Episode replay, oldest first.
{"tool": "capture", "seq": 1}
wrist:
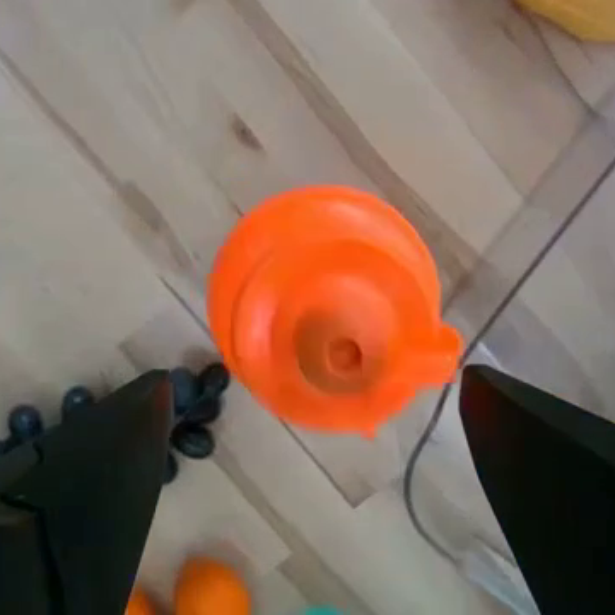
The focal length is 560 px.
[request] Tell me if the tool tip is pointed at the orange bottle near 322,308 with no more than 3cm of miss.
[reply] yes
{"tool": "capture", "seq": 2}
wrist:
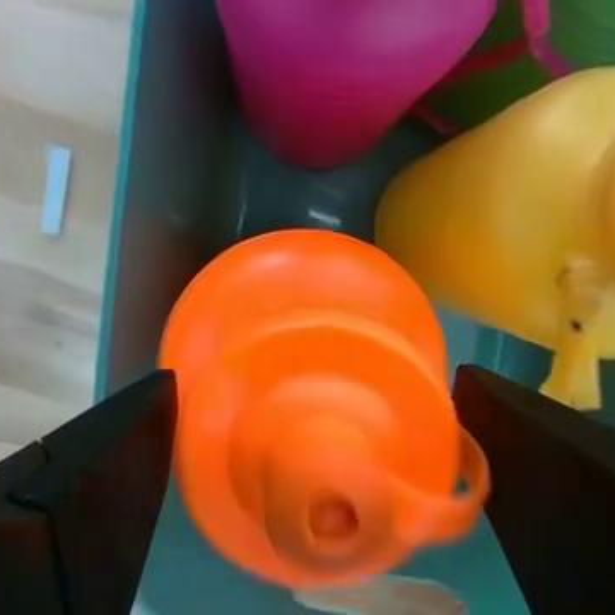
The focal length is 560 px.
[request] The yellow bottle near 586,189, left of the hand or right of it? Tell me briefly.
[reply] That's right.
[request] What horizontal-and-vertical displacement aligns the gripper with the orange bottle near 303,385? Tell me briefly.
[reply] Approximately 0.6cm to the left and 1.3cm up.
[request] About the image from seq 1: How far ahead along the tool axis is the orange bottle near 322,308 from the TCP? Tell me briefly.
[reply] 1.1cm from the fingertips.
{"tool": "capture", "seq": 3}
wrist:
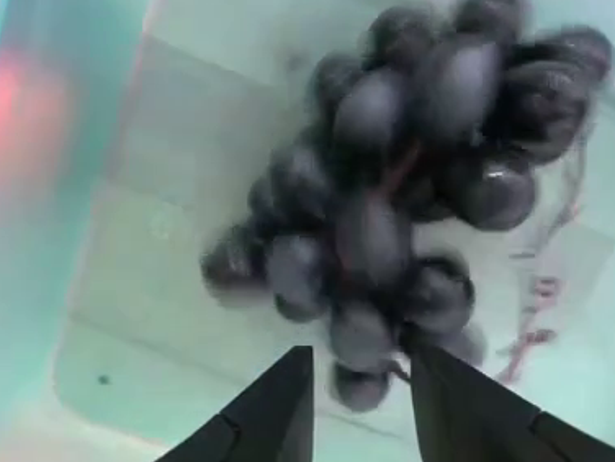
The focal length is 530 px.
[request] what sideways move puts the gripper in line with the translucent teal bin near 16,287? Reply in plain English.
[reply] 10.8cm to the left to line up with the translucent teal bin near 16,287.
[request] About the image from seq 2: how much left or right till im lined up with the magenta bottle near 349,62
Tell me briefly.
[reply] 0.6cm to the right.
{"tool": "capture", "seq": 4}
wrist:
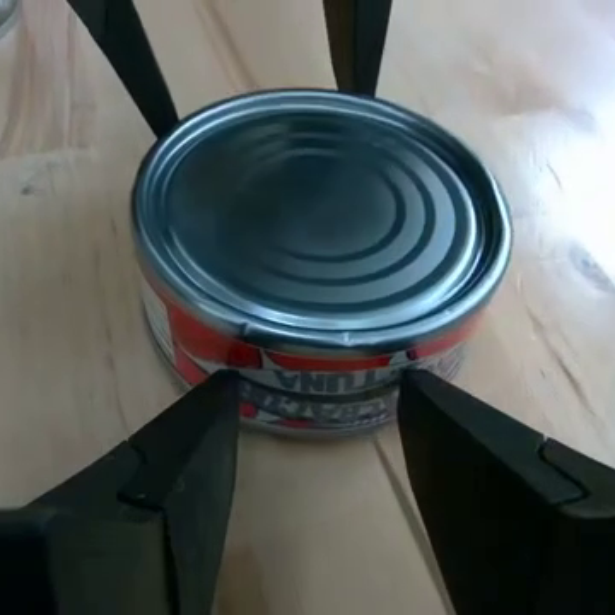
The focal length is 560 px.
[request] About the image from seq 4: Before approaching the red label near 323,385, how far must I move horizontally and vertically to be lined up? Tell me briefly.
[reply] 0.2cm to the left and 0.5cm up.
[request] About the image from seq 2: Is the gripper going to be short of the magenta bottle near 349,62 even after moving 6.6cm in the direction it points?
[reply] no
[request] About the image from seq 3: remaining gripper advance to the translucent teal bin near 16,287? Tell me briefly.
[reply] Estimated 6.1cm.
